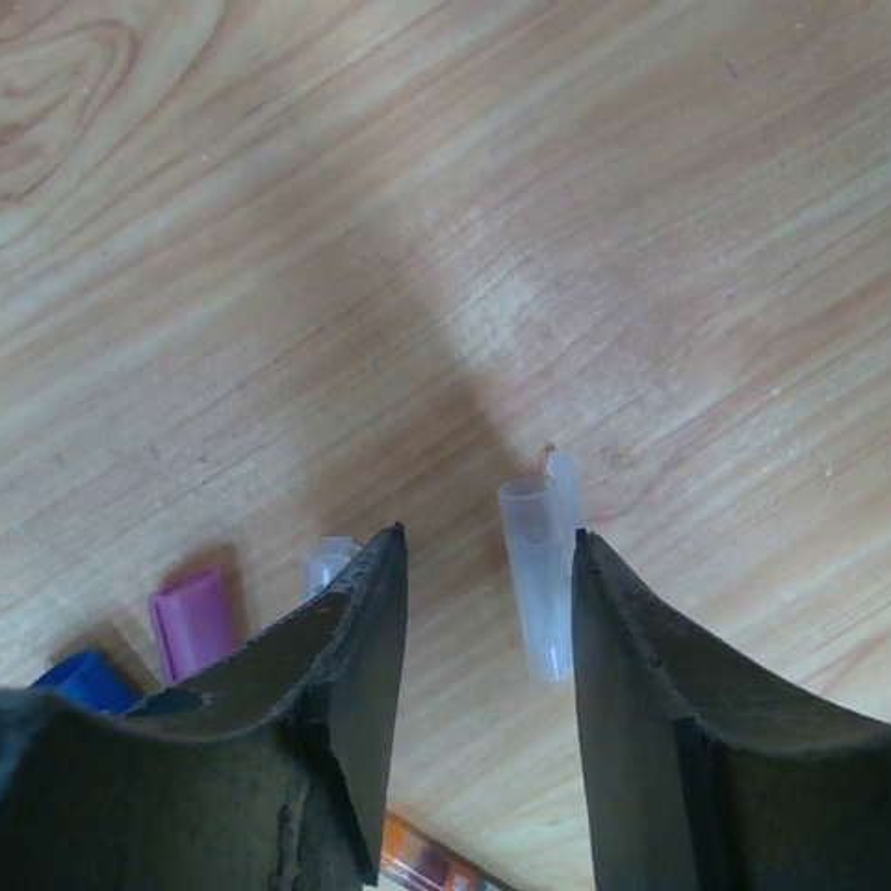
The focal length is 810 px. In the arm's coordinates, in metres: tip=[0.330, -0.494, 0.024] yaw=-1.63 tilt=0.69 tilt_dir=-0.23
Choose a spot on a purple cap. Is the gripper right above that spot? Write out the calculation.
Purple cap: at (192, 622)
Where the gripper would land: (487, 536)
Error right in the image: about -0.053 m
Error up in the image: about -0.011 m
Image right, in the arm's axes = (cos(yaw), sin(yaw)) = (cos(-1.63), sin(-1.63)) = (-0.059, -0.998)
Image up, in the arm's axes = (-sin(yaw), cos(yaw)) = (0.998, -0.059)
Move = error right * image right + error up * image up = -0.053 * (-0.059, -0.998) + (-0.011) * (0.998, -0.059) = (-0.008, 0.054) m
New position = tip + move = (0.330, -0.494) + (-0.008, 0.054) = (0.322, -0.440) m
Length of the move = sqrt((-0.008)^2 + 0.054^2) = 0.055 m
Lined up (within 0.02 m)? 0.055 >= 0.02, so no
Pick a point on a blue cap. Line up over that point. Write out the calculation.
Blue cap: at (82, 676)
Where the gripper would land: (487, 536)
Error right in the image: about -0.072 m
Error up in the image: about -0.020 m
Image right, in the arm's axes = (cos(yaw), sin(yaw)) = (cos(-1.63), sin(-1.63)) = (-0.059, -0.998)
Image up, in the arm's axes = (-sin(yaw), cos(yaw)) = (0.998, -0.059)
Move = error right * image right + error up * image up = -0.072 * (-0.059, -0.998) + (-0.020) * (0.998, -0.059) = (-0.016, 0.073) m
New position = tip + move = (0.330, -0.494) + (-0.016, 0.073) = (0.314, -0.421) m
Length of the move = sqrt((-0.016)^2 + 0.073^2) = 0.075 m
Lined up before the move (within 0.02 m)? 0.075 >= 0.02, so no
